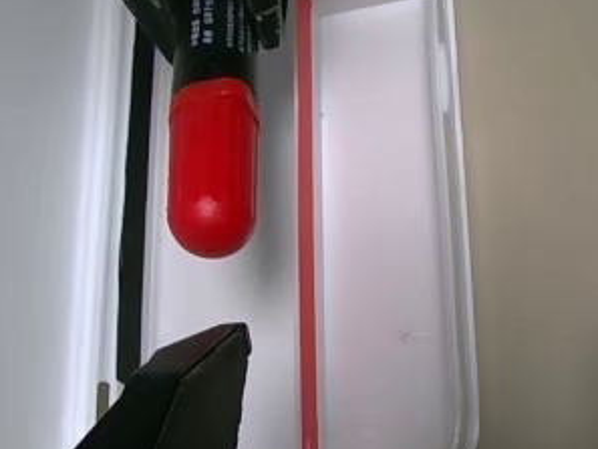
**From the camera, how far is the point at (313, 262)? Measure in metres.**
0.199 metres

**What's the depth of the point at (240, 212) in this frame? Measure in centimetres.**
15.7 centimetres

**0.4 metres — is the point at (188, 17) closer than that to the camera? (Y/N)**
Y

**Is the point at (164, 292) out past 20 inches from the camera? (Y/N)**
N

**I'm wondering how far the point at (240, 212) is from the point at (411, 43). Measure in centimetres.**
8.2 centimetres

